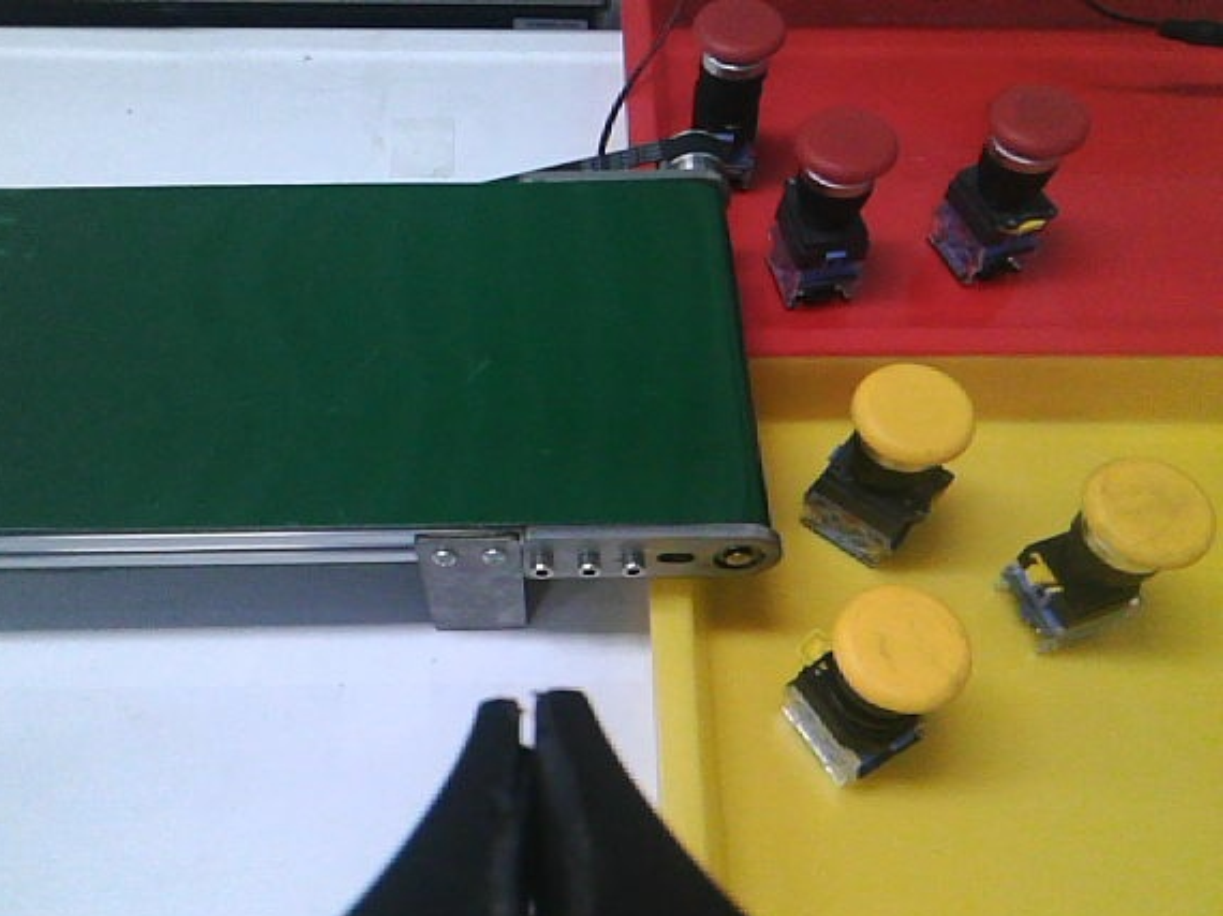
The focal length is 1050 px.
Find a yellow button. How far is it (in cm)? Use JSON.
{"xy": [902, 648], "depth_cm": 29.7}
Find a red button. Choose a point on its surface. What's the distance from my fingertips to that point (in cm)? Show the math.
Where the fingertips would meet: pixel (556, 779), depth ~ 11.7 cm
Red button: pixel (1039, 123), depth ~ 40.1 cm
Forward = object depth - fingertip depth = 40.1 - 11.7 = 28.4 cm
Right of the fingertips ~ 18.9 cm
Down from the fingertips ~ -17.0 cm
Total distance = sqrt(forward**2 + right**2 + down**2) = sqrt(28.4**2 + 18.9**2 + (-17.0)**2) = 38.1 cm
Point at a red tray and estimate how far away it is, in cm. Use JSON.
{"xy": [1125, 277], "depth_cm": 46.1}
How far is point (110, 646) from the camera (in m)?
0.384
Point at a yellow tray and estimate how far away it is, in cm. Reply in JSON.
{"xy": [1020, 874], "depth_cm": 33.7}
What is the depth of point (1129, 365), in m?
0.406
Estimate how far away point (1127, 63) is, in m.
0.533
